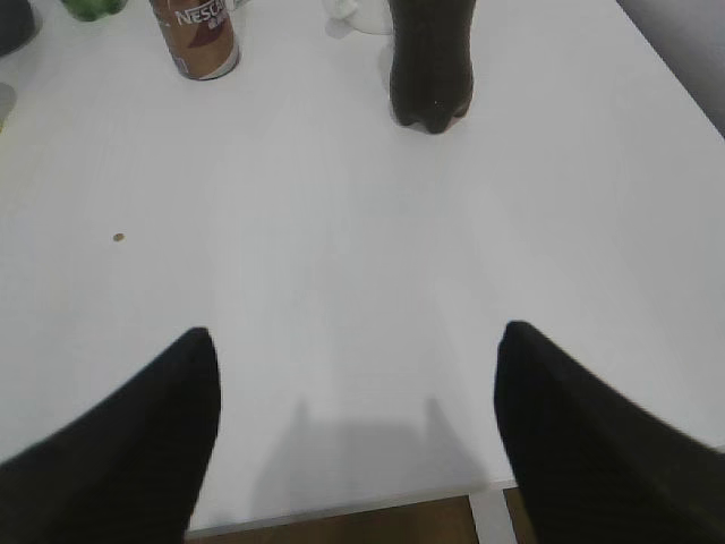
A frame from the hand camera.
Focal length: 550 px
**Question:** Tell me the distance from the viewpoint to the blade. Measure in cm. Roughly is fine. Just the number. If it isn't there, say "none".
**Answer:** none

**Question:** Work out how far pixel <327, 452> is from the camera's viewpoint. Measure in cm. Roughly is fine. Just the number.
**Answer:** 25

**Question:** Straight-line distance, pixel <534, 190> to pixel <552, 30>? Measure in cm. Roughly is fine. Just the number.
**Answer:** 18

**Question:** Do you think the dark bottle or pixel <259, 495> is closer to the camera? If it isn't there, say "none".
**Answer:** pixel <259, 495>

